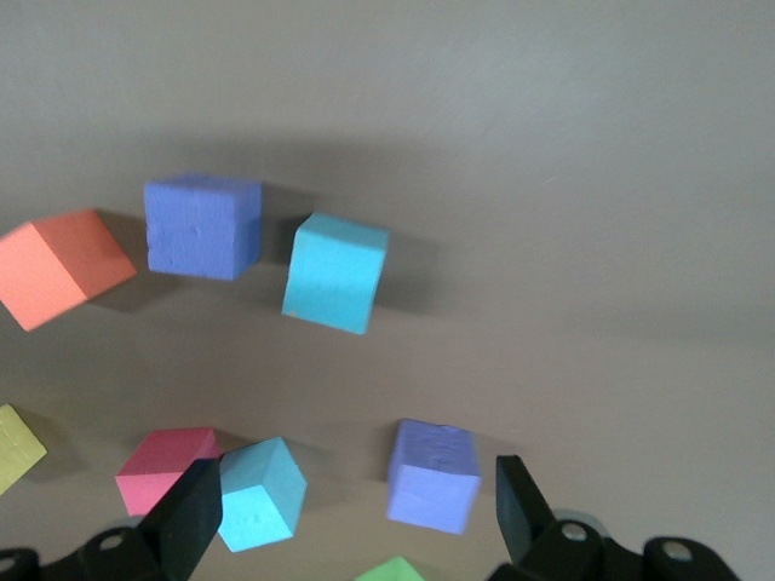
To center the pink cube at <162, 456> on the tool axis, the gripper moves 17.7 centimeters left and 10.3 centimeters down.
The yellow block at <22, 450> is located 42.0 centimeters from the end effector's fingertips.
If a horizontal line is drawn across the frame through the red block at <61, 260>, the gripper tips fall below it.
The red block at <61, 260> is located 26.5 centimeters from the end effector's fingertips.
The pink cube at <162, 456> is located 29.7 centimeters from the end effector's fingertips.
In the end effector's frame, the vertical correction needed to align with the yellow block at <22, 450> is 11.3 centimeters down.
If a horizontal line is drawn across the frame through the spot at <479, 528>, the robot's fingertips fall above it.
